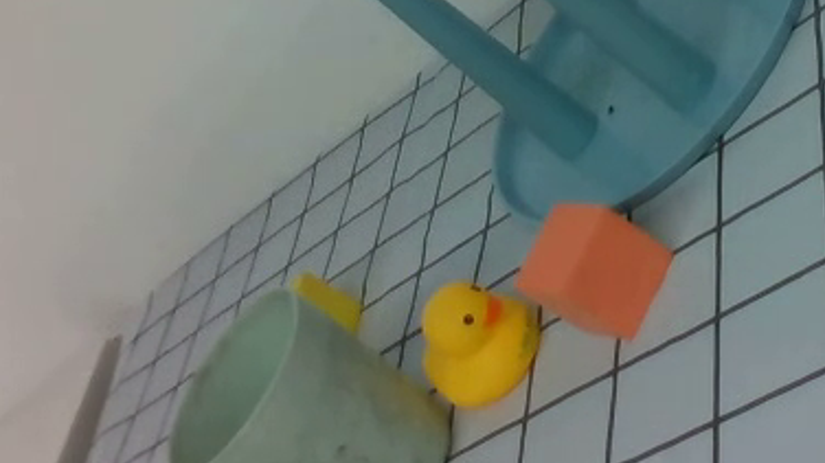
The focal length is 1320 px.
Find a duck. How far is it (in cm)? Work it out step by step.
Position in the image: (479, 334)
Endpoints: (480, 288), (480, 407)
Apparent size = 407 - 288 = 119 px
Physical size: about 4.1 cm
Distance from the camera = focal length * physical size / apparent size = 1320 * 4.1 / 119 = 45.5 cm
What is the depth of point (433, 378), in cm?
46.3
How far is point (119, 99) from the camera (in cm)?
68.9
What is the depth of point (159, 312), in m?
0.754
